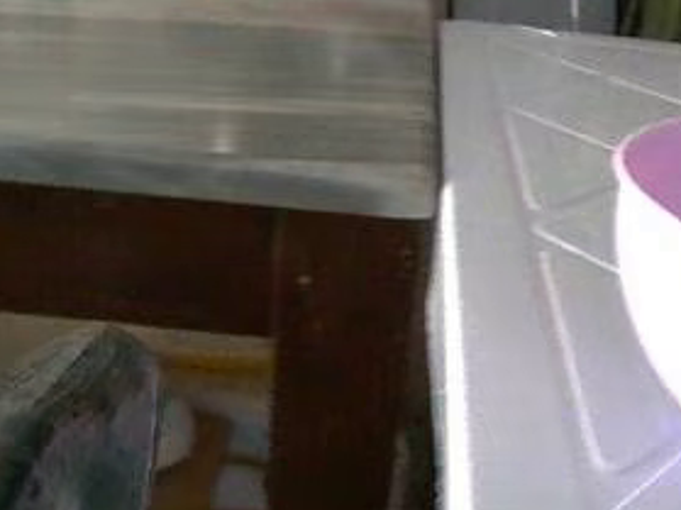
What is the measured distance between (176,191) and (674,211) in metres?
0.214

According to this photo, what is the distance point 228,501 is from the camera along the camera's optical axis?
88.2cm

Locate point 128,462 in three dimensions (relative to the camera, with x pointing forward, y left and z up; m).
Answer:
(0.093, 0.020, -0.019)

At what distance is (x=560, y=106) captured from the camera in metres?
0.510

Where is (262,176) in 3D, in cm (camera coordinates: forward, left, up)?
(39.0, 3.0, 3.0)

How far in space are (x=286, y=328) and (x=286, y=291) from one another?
0.018 metres

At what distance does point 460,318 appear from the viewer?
11.19 inches

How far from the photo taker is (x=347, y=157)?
1.322 feet

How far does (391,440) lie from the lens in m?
0.465

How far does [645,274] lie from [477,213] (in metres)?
0.166

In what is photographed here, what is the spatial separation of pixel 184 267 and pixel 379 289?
0.282ft

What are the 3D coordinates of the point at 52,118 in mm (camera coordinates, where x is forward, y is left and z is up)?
(417, 117, 55)

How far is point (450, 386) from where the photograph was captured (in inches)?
10.09

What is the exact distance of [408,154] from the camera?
412 millimetres

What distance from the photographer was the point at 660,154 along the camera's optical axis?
243 millimetres

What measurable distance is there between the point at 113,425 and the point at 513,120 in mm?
410

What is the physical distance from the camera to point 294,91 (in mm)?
477
